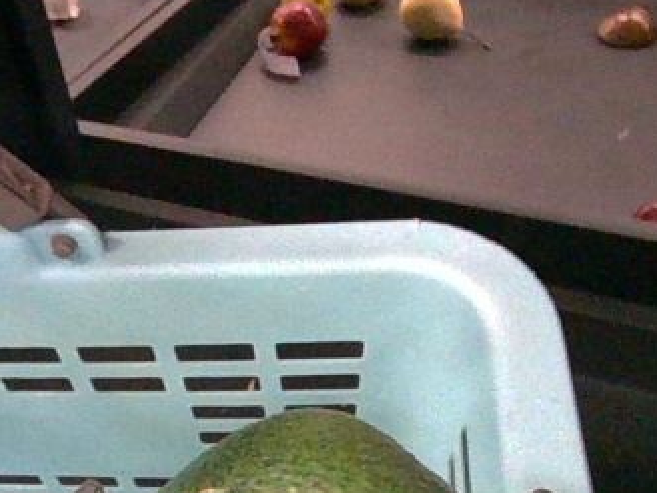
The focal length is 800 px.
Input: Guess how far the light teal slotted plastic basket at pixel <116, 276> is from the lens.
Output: 213 mm
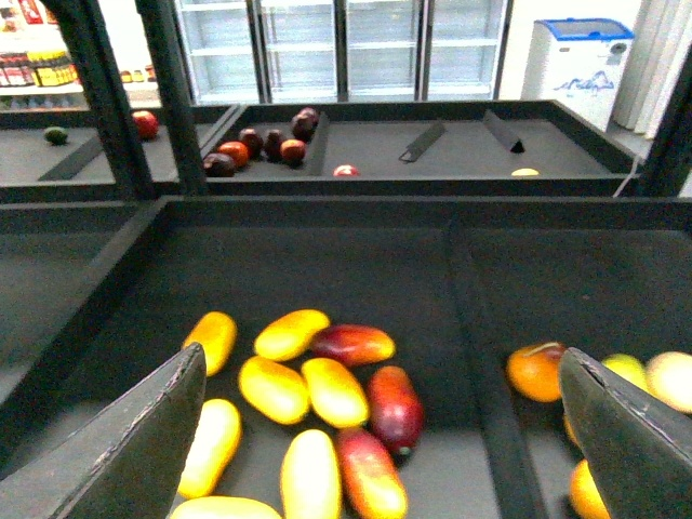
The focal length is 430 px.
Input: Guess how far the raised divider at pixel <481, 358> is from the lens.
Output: 591 mm
